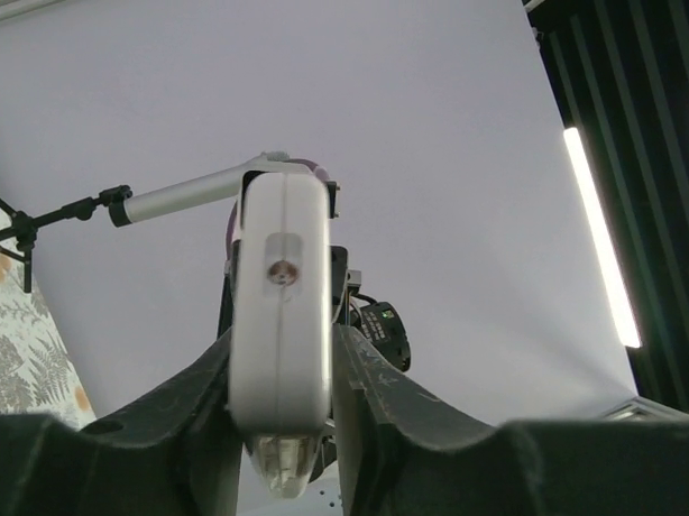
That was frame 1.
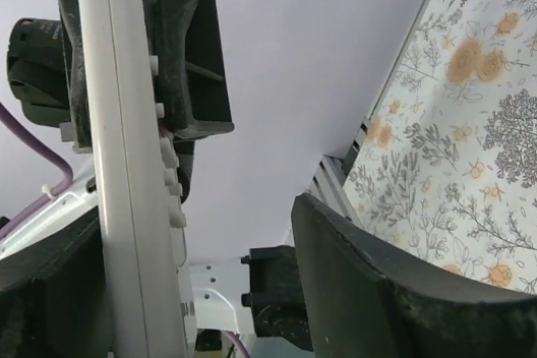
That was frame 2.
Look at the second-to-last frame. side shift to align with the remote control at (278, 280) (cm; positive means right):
-0.2
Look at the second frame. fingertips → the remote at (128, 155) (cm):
5.2
